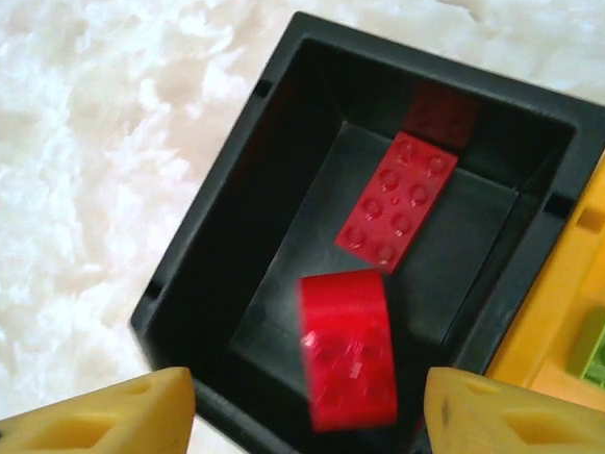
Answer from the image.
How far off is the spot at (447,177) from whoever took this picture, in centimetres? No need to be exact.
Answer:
19 centimeters
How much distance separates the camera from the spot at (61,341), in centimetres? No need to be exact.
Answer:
27 centimeters
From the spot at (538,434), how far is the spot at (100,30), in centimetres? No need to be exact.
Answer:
35 centimeters
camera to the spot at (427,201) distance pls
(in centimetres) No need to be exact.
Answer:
19 centimeters
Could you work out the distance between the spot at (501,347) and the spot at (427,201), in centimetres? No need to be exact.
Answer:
9 centimeters
